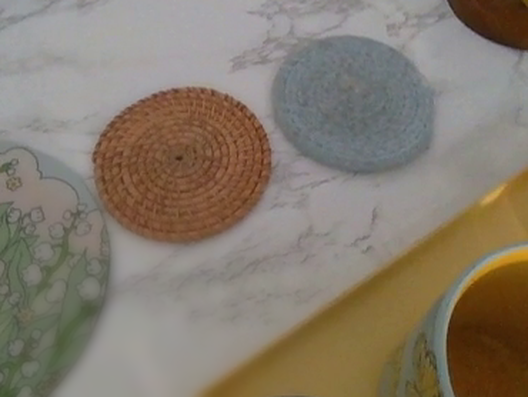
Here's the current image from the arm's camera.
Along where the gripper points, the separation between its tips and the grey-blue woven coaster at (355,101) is 259 mm.
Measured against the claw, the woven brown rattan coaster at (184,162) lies left.
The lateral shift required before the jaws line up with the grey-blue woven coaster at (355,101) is 58 mm right.
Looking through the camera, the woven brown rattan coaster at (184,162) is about 339 mm away.
